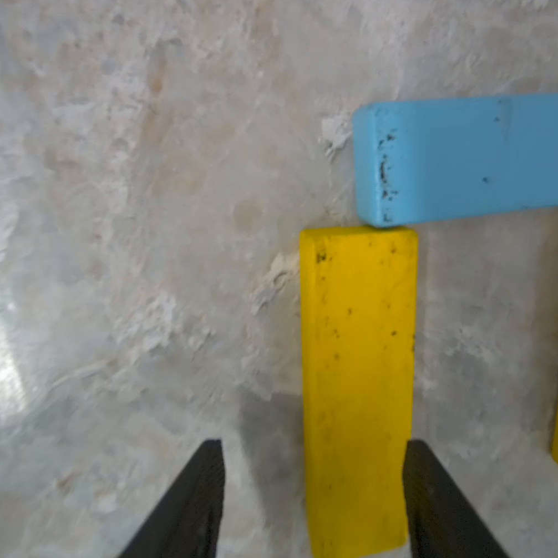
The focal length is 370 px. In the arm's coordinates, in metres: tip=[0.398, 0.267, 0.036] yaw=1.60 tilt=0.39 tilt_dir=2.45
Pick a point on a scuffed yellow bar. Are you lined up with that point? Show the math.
Scuffed yellow bar: pixel (356, 364)
Where the gripper would land: (315, 445)
Error right in the image ≈ 0.011 m
Error up in the image ≈ 0.021 m
Image right, in the arm's axes = (cos(yaw), sin(yaw)) = (cos(1.60), sin(1.60)) = (-0.029, 1.000)
Image up, in the arm's axes = (-sin(yaw), cos(yaw)) = (-1.000, -0.029)
Move = error right · image right + error up · image up = 0.011 · (-0.029, 1.000) + 0.021 · (-1.000, -0.029) = (-0.021, 0.010) m
Target = tip + move = (0.398, 0.267) + (-0.021, 0.010) = (0.377, 0.277) m
Length of the move = √((-0.021)² + 0.010²) = 0.023 m
Lined up (within 0.02 m)? 0.023 ≥ 0.02, so no
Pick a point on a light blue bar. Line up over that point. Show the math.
Light blue bar: pixel (506, 157)
Where the gripper would land: (315, 445)
Error right in the image ≈ 0.052 m
Error up in the image ≈ 0.072 m
Image right, in the arm's axes = (cos(yaw), sin(yaw)) = (cos(1.60), sin(1.60)) = (-0.029, 1.000)
Image up, in the arm's axes = (-sin(yaw), cos(yaw)) = (-1.000, -0.029)
Move = error right · image right + error up · image up = 0.052 · (-0.029, 1.000) + 0.072 · (-1.000, -0.029) = (-0.074, 0.050) m
Target = tip + move = (0.398, 0.267) + (-0.074, 0.050) = (0.324, 0.317) m
Length of the move = √((-0.074)² + 0.050²) = 0.089 m
Lined up to begin with (within 0.02 m)? 0.089 ≥ 0.02, so no
